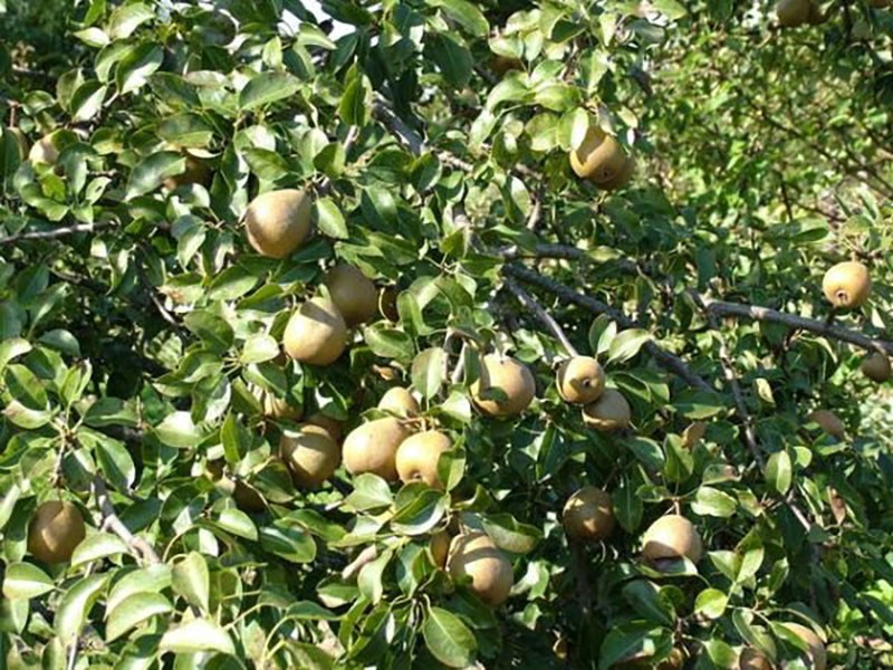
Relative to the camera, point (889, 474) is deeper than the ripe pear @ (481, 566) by 0.86 meters.
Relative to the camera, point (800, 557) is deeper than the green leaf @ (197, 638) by 0.72 meters.
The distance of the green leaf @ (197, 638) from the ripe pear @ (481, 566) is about 0.32 meters.
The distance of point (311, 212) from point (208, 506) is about 0.33 meters.
